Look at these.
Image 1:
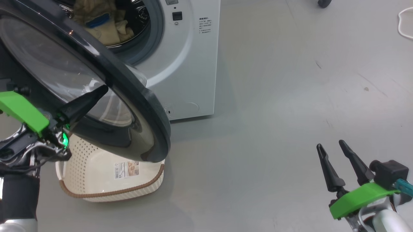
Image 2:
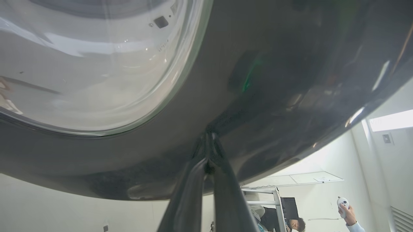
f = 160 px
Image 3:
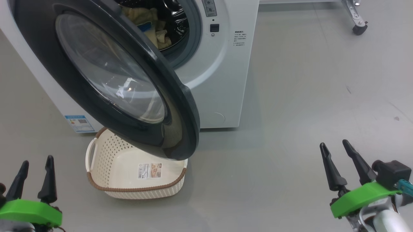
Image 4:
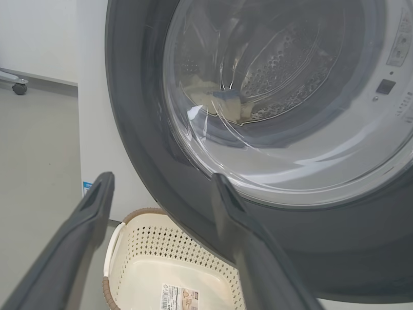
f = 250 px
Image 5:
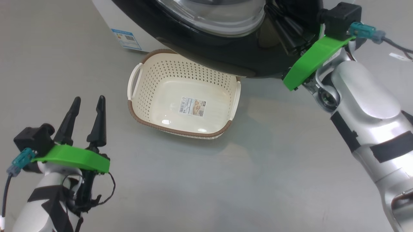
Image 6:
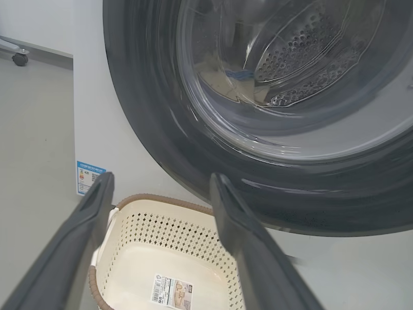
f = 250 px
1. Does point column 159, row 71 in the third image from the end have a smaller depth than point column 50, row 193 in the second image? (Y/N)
Y
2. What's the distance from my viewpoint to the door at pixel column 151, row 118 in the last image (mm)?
367 millimetres
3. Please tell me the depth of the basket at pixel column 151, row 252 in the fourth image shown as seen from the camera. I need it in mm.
568 millimetres
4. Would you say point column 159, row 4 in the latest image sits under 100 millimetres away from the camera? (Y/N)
N
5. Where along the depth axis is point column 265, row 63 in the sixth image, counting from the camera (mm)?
380 millimetres
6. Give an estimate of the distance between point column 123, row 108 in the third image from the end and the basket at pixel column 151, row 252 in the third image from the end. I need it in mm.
352 millimetres
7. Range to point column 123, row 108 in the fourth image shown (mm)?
379 millimetres
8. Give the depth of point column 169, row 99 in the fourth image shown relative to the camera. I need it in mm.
398 millimetres
